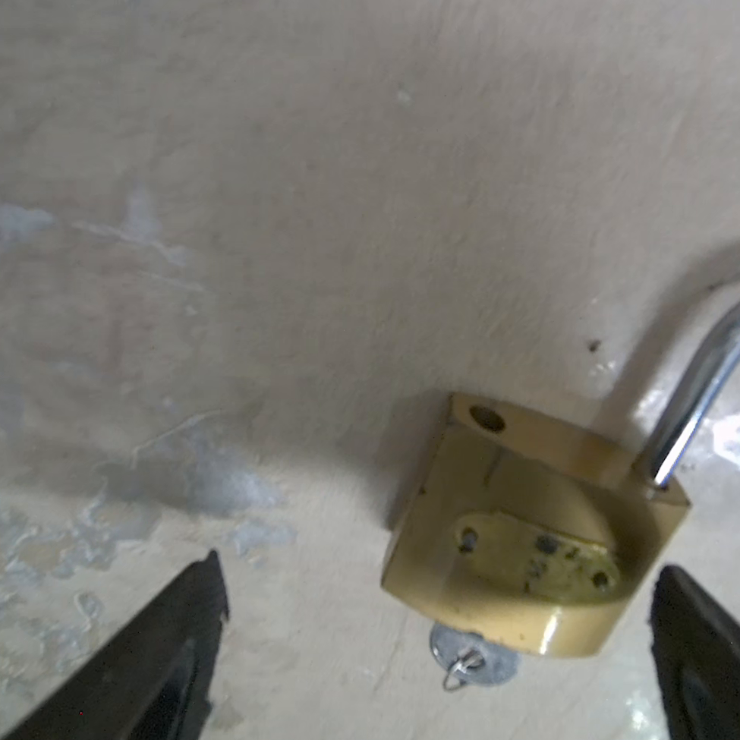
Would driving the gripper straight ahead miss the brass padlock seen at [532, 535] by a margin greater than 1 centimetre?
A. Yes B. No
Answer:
A
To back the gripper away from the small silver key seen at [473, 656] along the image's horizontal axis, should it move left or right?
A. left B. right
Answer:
A
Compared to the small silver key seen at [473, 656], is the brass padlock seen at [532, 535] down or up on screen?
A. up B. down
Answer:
A
